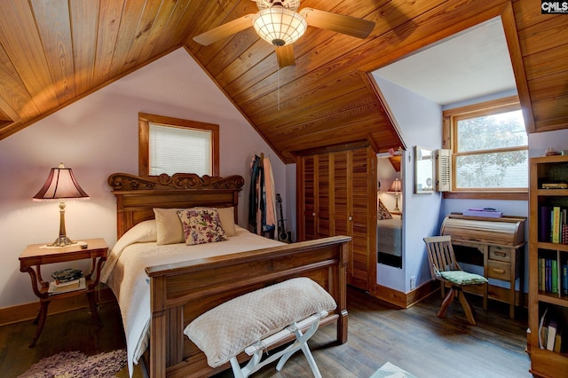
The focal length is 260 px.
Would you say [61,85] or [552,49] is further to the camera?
[61,85]

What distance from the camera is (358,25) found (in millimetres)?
1457

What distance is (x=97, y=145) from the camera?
2.89m

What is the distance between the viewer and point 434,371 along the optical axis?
6.21 feet

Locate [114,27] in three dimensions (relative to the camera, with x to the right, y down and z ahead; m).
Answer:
(-1.19, -1.13, 1.83)

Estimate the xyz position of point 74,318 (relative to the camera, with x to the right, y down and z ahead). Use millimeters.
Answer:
(-2087, 1299, 2615)

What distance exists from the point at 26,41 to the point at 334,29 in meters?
1.66

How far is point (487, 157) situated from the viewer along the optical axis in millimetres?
3244

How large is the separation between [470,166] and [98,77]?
14.6ft

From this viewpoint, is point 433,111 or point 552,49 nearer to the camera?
point 552,49

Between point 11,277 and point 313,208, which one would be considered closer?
point 11,277

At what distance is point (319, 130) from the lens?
3.45 meters

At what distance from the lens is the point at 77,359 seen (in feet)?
6.51

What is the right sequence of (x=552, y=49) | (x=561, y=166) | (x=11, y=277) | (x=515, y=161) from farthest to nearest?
(x=515, y=161), (x=11, y=277), (x=561, y=166), (x=552, y=49)

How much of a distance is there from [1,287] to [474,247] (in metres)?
4.95

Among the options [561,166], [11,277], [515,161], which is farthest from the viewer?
[515,161]

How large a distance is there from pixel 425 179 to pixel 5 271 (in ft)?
14.9

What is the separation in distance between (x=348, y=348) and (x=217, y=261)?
4.54 ft

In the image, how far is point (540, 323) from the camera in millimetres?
1924

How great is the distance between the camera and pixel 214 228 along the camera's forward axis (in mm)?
2898

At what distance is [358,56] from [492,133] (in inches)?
86.4

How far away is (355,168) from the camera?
3393 mm

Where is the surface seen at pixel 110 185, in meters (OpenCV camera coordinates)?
(-1.94, -0.03, 2.93)
